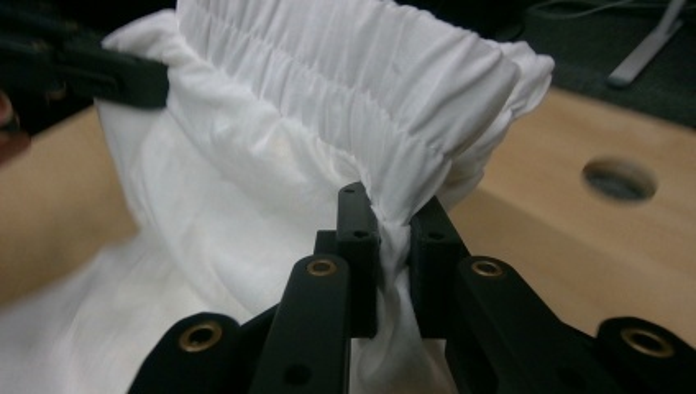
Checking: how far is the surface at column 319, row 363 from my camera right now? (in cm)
~4.9 centimetres
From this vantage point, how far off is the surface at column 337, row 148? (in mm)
~112 millimetres
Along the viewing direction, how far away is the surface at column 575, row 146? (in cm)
~31.0 centimetres
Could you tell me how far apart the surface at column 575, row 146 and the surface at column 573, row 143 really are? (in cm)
~0.4 centimetres
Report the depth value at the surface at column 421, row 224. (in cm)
~8.2 centimetres
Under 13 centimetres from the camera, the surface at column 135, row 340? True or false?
False
